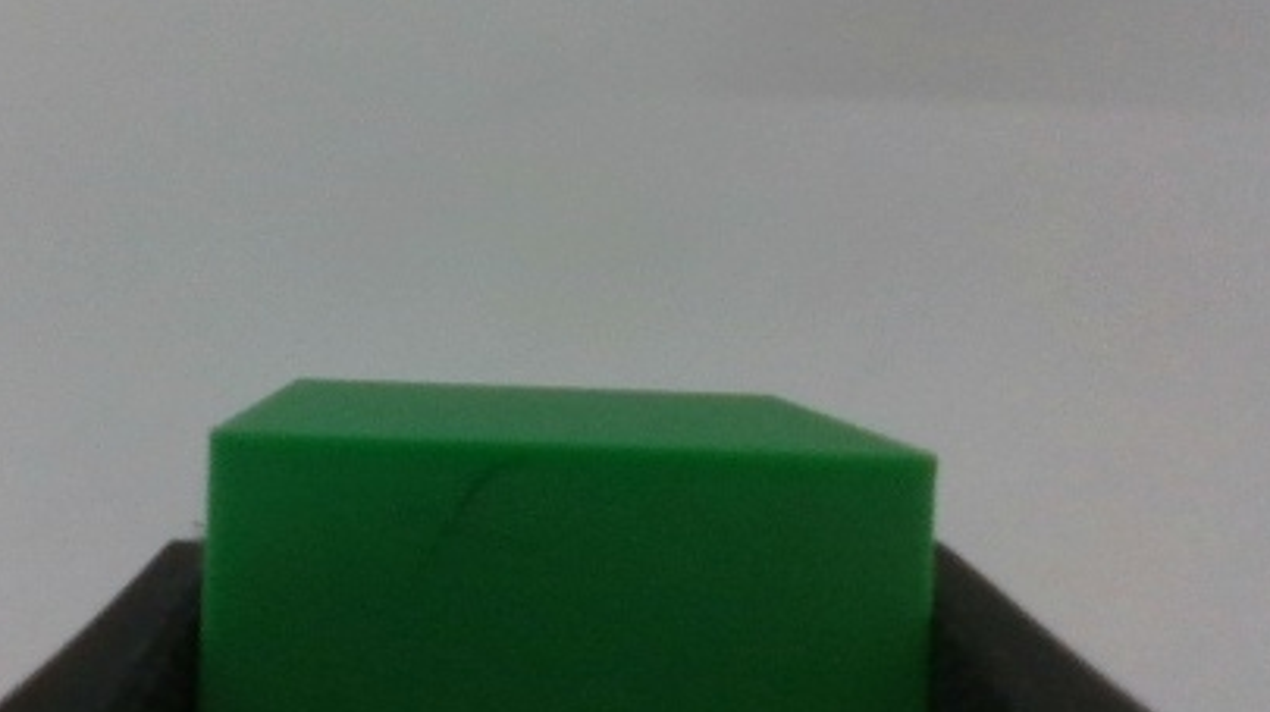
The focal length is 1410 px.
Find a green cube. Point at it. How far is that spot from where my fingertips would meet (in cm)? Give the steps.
Where the fingertips would meet: at (527, 675), depth ≈ 11.9 cm
Green cube: at (569, 597), depth ≈ 10.5 cm
Forward = object depth - fingertip depth = 10.5 - 11.9 = -1.4 cm
Right of the fingertips ≈ 0.2 cm
Down from the fingertips ≈ -1.0 cm
Total distance = √(forward² + right² + down²) = √((-1.4)² + 0.2² + (-1.0)²) = 1.7 cm
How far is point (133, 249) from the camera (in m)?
0.25
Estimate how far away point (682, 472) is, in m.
0.11
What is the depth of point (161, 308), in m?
0.25
